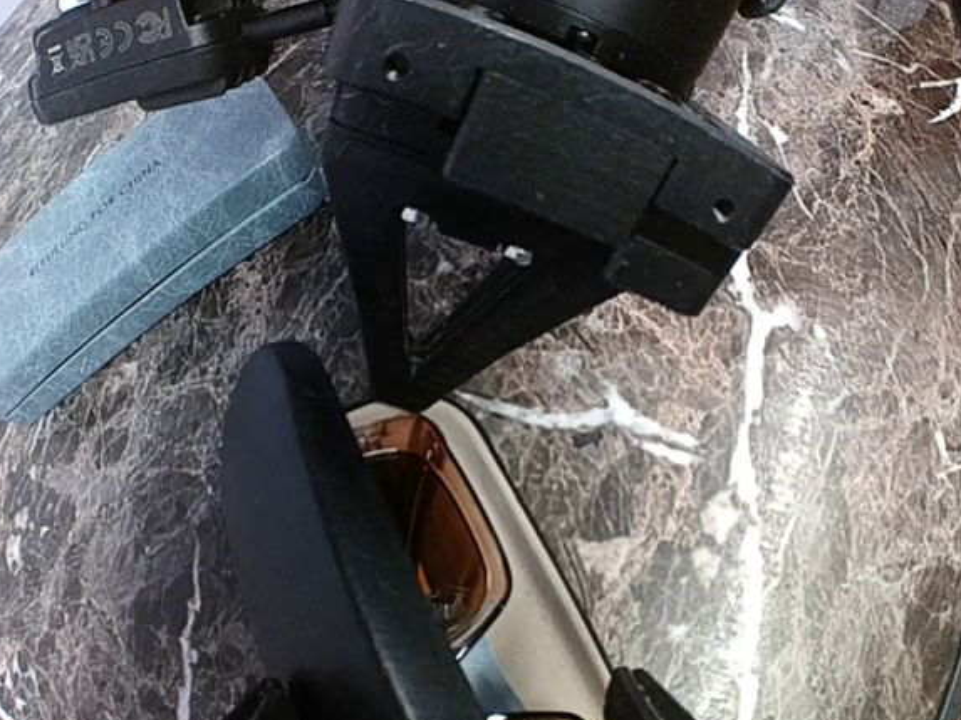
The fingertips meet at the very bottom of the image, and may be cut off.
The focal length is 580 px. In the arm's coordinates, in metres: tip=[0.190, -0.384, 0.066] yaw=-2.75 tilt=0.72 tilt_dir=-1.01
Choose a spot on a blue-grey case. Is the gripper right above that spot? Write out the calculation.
Blue-grey case: at (215, 177)
Where the gripper would land: (455, 703)
Offset right in the image: about -0.077 m
Offset up in the image: about 0.142 m
Image right, in the arm's axes = (cos(yaw), sin(yaw)) = (cos(-2.75), sin(-2.75)) = (-0.924, -0.382)
Image up, in the arm's axes = (-sin(yaw), cos(yaw)) = (0.382, -0.924)
Move = offset right * image right + offset up * image up = -0.077 * (-0.924, -0.382) + 0.142 * (0.382, -0.924) = (0.125, -0.102) m
Target = tip + move = (0.190, -0.384) + (0.125, -0.102) = (0.315, -0.486) m
Distance to move = sqrt(0.125^2 + (-0.102)^2) = 0.161 m
Lined up (within 0.02 m)? 0.161 >= 0.02, so no
